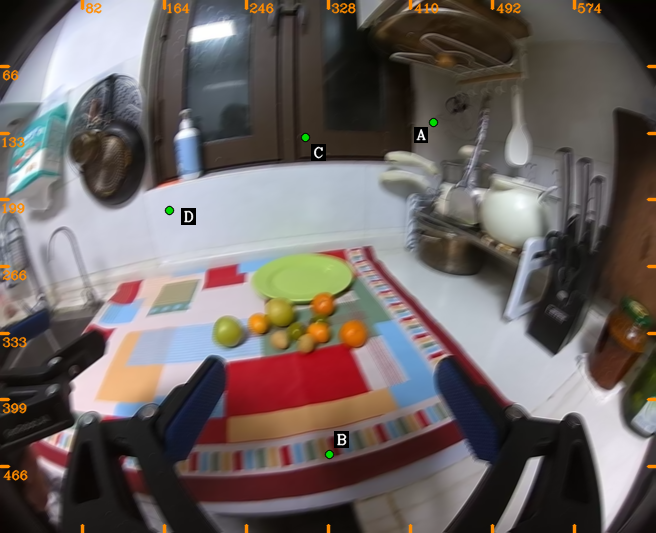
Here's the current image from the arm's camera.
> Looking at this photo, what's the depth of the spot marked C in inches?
I'd say 23.6 in.
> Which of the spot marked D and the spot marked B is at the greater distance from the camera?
The spot marked D is further.
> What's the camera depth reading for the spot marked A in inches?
Roughly 22.9 in.
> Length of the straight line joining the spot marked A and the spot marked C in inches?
About 14.6 in, straight-line.
